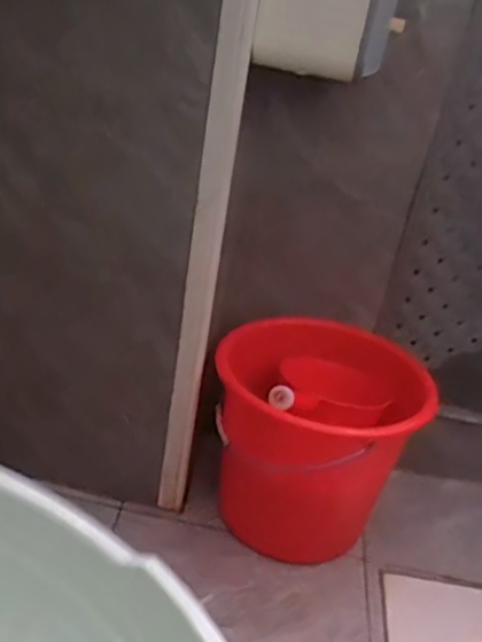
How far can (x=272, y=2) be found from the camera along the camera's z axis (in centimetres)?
81.9

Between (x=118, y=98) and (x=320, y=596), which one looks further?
(x=320, y=596)

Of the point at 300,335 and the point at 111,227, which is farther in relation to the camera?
the point at 300,335

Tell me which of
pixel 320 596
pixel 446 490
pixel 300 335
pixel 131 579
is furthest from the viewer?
pixel 446 490

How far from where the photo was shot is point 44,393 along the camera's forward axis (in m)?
1.083

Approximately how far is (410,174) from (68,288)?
0.561 meters

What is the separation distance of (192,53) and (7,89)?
0.247 meters

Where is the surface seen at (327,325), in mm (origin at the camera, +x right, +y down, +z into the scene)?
(139, 7, 1115)

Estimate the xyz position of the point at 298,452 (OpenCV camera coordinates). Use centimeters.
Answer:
(7.7, 17.7, 91.1)

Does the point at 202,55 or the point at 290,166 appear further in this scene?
the point at 290,166

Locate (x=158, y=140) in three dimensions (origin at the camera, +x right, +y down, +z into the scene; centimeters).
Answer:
(-10.5, -23.0, 87.1)

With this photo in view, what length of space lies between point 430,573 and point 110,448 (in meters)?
0.551

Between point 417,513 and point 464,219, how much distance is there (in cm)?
51.4

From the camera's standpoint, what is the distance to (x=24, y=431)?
110.6 centimetres

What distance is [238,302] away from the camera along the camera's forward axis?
1.237m

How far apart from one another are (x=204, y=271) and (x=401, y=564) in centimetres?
56.8

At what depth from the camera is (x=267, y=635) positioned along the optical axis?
0.927 metres

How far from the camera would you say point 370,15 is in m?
0.810

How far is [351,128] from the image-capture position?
1.103m

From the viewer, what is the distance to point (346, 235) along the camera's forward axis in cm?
116.3

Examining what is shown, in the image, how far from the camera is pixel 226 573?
998 mm

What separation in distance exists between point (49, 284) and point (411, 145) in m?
0.595

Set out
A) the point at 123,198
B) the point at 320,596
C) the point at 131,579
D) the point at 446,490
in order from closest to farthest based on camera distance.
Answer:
1. the point at 131,579
2. the point at 123,198
3. the point at 320,596
4. the point at 446,490
